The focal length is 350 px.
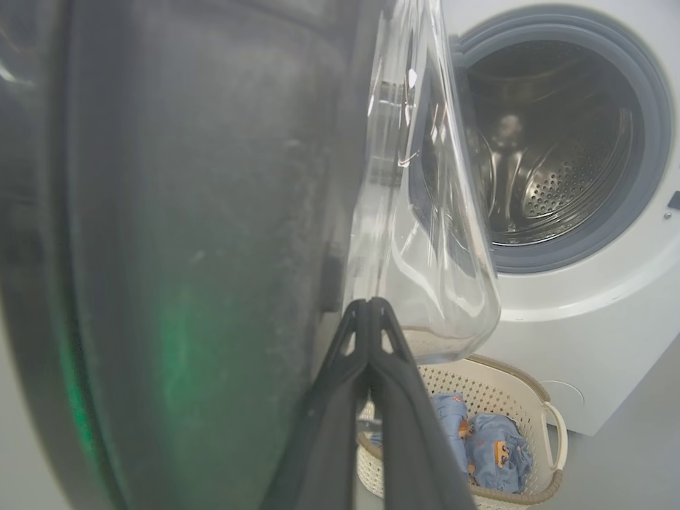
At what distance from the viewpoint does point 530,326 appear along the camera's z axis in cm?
52.0

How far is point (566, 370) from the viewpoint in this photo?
0.514m

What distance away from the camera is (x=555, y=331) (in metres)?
0.502

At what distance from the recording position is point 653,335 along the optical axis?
43.4 cm

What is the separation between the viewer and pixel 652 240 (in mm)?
404

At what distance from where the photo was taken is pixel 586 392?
50.7 centimetres

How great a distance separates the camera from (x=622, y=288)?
43.9cm

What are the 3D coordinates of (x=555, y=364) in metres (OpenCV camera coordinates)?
(0.336, 0.172, 0.520)

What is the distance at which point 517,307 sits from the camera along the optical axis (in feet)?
1.707

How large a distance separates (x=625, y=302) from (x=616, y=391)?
0.500ft

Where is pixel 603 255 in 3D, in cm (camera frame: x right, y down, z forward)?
(35.5, 0.1, 43.9)

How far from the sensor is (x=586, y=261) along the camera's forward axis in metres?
0.452

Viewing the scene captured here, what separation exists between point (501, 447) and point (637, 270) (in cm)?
32.3

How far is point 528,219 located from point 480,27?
267 millimetres

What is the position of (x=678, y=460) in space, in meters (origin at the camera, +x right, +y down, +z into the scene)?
(0.560, 0.343, 0.515)

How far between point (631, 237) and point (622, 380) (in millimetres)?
223
